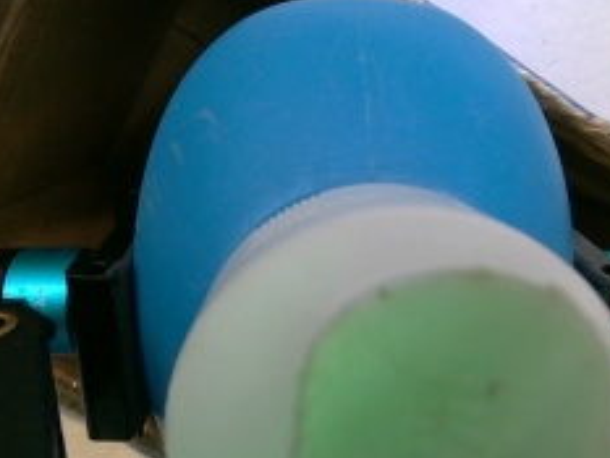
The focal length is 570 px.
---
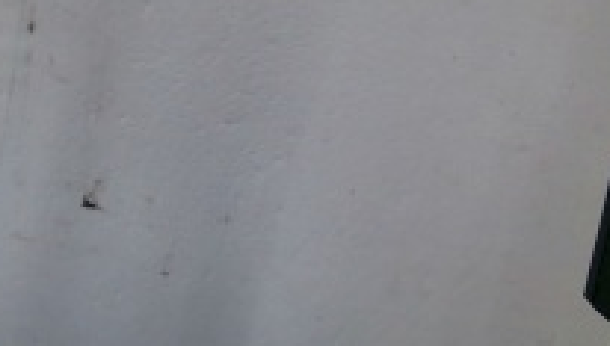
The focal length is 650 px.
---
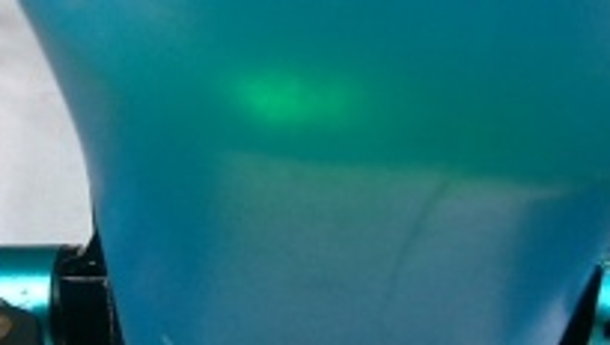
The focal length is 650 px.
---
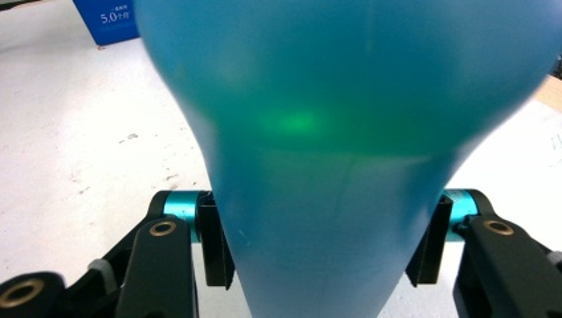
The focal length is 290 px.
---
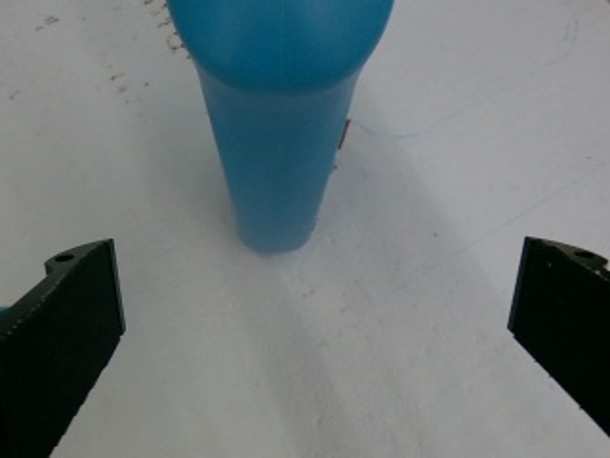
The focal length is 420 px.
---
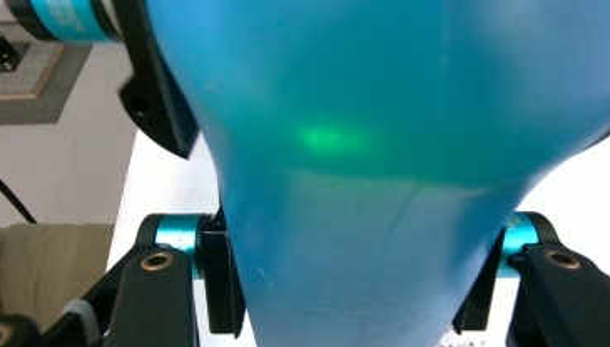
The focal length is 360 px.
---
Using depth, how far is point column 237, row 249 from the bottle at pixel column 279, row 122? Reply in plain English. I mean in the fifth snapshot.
Close to 13.9 centimeters.
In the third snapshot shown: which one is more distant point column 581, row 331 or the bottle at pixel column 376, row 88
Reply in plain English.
Point column 581, row 331.
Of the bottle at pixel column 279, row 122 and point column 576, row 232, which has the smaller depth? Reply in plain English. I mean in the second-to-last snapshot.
That would be the bottle at pixel column 279, row 122.
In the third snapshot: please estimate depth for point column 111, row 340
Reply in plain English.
Somewhere near 8.1 centimeters.
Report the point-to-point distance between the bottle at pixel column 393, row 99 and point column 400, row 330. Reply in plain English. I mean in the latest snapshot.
They're about 5.3 centimeters apart.
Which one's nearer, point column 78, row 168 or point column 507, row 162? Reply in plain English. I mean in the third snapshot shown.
Pretty sure it's point column 507, row 162.
